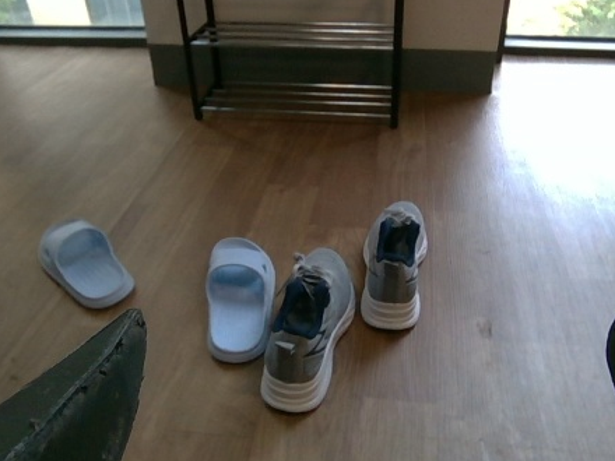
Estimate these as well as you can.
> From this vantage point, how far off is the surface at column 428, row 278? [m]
It's about 0.910 m away.
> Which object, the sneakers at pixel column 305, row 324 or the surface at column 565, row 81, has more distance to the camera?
The more distant is the surface at column 565, row 81.
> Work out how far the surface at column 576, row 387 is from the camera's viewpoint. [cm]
It's about 72.9 cm away.
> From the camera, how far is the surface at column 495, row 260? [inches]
The camera is 36.9 in from the surface at column 495, row 260.
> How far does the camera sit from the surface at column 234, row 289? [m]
The surface at column 234, row 289 sits about 0.864 m away.
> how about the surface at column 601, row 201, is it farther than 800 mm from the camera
yep
